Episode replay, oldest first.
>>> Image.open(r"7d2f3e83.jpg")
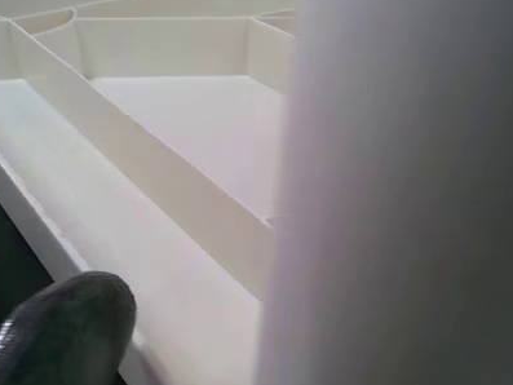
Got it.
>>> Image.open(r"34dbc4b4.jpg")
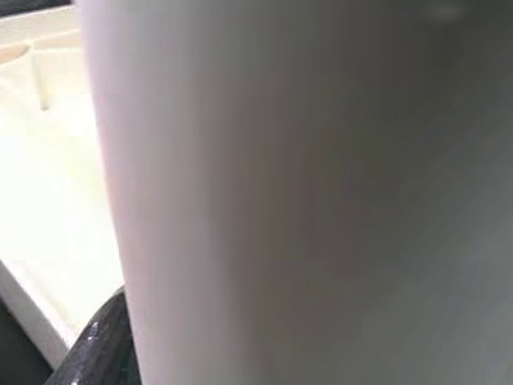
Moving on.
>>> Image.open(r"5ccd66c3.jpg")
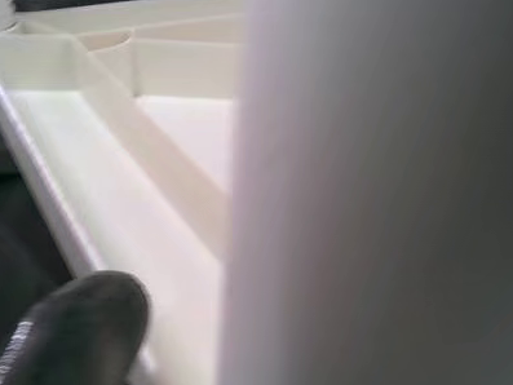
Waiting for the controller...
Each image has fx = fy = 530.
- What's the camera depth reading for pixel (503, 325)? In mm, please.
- About 65 mm.
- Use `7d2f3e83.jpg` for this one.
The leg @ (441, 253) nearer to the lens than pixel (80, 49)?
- Yep.
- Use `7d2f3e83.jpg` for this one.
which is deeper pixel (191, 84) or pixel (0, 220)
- Pixel (191, 84).
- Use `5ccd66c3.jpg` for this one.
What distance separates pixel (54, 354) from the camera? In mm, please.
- About 67 mm.
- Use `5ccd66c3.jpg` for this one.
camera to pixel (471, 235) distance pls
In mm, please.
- About 60 mm.
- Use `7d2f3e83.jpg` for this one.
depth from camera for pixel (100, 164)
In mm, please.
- About 197 mm.
